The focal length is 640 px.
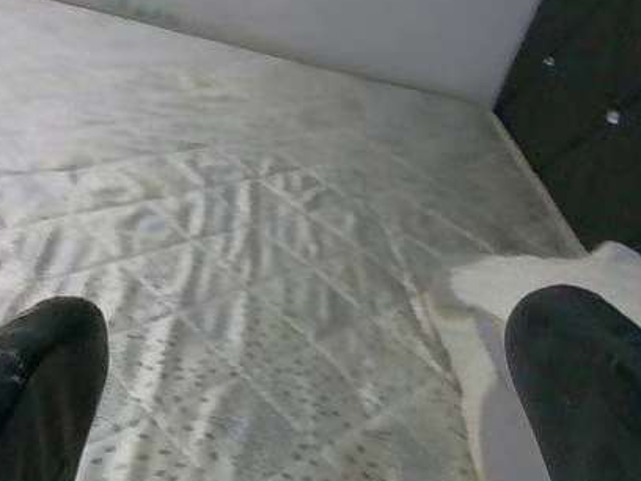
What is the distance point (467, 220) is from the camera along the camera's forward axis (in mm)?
977

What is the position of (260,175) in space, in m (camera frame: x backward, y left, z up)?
(-0.919, 0.088, 0.091)

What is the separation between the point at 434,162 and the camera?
1117 millimetres

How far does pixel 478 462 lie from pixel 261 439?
0.634 feet

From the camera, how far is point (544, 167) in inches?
45.52

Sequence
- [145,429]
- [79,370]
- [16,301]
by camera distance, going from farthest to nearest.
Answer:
[16,301] → [145,429] → [79,370]

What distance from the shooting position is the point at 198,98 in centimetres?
107.8

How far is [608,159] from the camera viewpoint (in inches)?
39.17

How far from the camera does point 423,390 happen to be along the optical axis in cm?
65.1

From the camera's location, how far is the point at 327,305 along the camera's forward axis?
2.356 ft

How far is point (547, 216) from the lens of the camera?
3.494 feet

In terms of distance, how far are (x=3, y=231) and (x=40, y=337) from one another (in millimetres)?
658

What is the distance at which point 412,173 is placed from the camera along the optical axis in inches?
41.72

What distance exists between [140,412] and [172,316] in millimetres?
128

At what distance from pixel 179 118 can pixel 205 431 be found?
1.968 ft

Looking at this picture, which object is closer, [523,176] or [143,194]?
[143,194]

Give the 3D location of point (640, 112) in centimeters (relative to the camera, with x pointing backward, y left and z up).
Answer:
(-95.2, -44.5, 17.7)

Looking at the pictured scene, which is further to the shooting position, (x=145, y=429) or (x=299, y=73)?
(x=299, y=73)

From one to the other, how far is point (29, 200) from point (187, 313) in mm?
247

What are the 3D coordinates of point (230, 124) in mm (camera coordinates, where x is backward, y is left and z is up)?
(-1024, 145, 181)

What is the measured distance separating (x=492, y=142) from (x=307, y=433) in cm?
85.5

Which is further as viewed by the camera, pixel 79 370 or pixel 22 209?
pixel 22 209

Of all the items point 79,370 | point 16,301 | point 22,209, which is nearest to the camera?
point 79,370
